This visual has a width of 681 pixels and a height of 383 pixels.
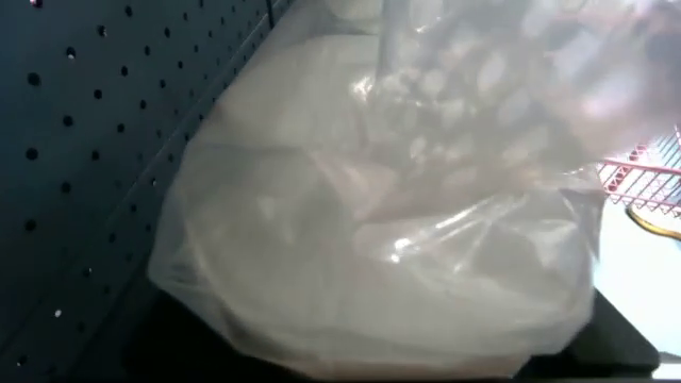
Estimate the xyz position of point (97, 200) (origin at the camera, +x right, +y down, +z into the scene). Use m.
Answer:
(-0.149, 0.002, 0.212)

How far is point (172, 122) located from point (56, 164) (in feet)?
0.312

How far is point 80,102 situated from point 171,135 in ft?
0.253

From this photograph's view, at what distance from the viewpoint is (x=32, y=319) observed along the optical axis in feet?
0.606

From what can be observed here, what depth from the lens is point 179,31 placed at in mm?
262

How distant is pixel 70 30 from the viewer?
18.5cm

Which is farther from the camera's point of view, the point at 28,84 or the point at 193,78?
the point at 193,78

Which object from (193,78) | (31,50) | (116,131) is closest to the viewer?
(31,50)

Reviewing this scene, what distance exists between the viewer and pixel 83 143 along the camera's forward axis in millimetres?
199

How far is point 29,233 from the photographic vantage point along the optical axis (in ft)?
0.583

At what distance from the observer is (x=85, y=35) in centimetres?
19.3

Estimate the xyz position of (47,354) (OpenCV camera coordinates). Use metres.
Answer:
(-0.165, 0.089, 0.195)

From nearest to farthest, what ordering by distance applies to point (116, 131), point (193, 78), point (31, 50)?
point (31, 50), point (116, 131), point (193, 78)

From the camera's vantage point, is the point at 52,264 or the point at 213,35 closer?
the point at 52,264

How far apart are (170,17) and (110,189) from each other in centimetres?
13.2

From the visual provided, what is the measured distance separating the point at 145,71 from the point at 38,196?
105mm

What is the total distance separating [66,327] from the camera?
0.204 m

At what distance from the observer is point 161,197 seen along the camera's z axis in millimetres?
266

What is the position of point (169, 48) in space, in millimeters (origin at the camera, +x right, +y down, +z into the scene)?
(-127, -110, 256)

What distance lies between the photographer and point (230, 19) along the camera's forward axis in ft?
1.066

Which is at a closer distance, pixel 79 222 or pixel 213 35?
pixel 79 222
